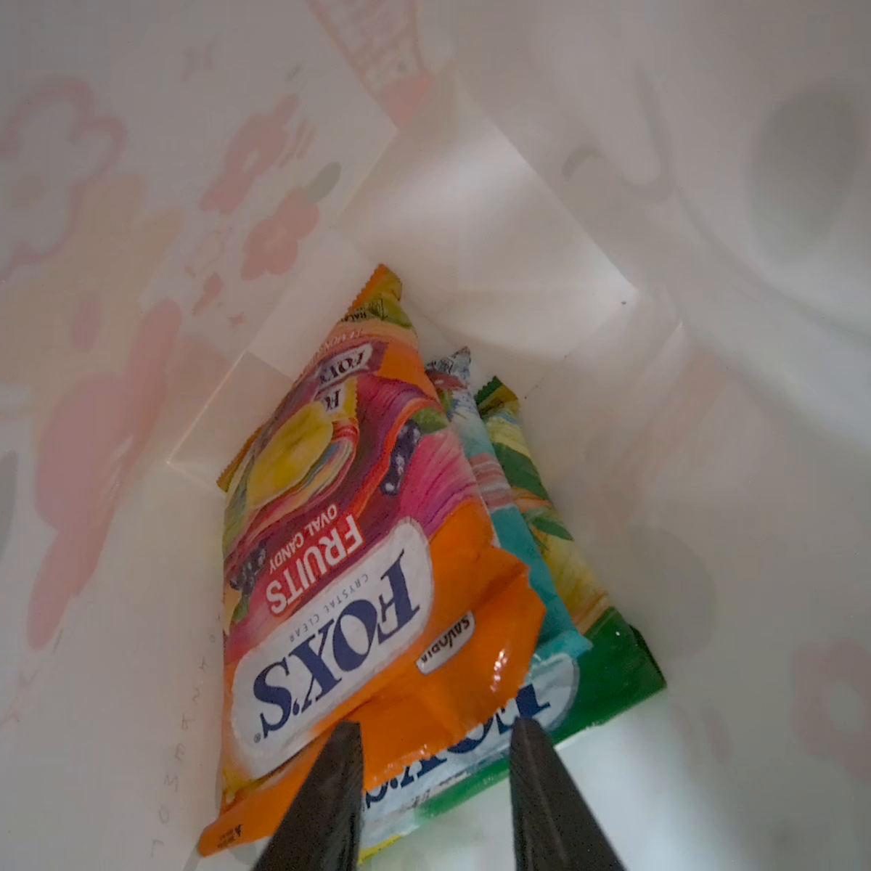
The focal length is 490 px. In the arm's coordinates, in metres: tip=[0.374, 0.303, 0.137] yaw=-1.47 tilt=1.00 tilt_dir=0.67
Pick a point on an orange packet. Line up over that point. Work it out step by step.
Orange packet: at (342, 574)
Going straight down, the gripper lands at: (587, 709)
Gap right in the picture ≈ -0.068 m
Gap up in the picture ≈ 0.041 m
Picture right, in the arm's axes = (cos(yaw), sin(yaw)) = (cos(-1.47), sin(-1.47)) = (0.101, -0.995)
Picture up, in the arm's axes = (-sin(yaw), cos(yaw)) = (0.995, 0.101)
Move = gap right * picture right + gap up * picture up = -0.068 * (0.101, -0.995) + 0.041 * (0.995, 0.101) = (0.034, 0.072) m
Target = tip + move = (0.374, 0.303) + (0.034, 0.072) = (0.408, 0.375) m
Distance to move = sqrt(0.034^2 + 0.072^2) = 0.080 m
Lined up before moving (within 0.02 m)? 0.080 >= 0.02, so no
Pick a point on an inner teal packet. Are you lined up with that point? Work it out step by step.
Inner teal packet: at (520, 549)
Going straight down, the gripper lands at: (587, 709)
Gap right in the picture ≈ -0.008 m
Gap up in the picture ≈ 0.044 m
Picture right, in the arm's axes = (cos(yaw), sin(yaw)) = (cos(-1.47), sin(-1.47)) = (0.101, -0.995)
Picture up, in the arm's axes = (-sin(yaw), cos(yaw)) = (0.995, 0.101)
Move = gap right * picture right + gap up * picture up = -0.008 * (0.101, -0.995) + 0.044 * (0.995, 0.101) = (0.043, 0.012) m
Target = tip + move = (0.374, 0.303) + (0.043, 0.012) = (0.417, 0.315) m
Distance to move = sqrt(0.043^2 + 0.012^2) = 0.045 m
Lined up (within 0.02 m)? 0.045 >= 0.02, so no
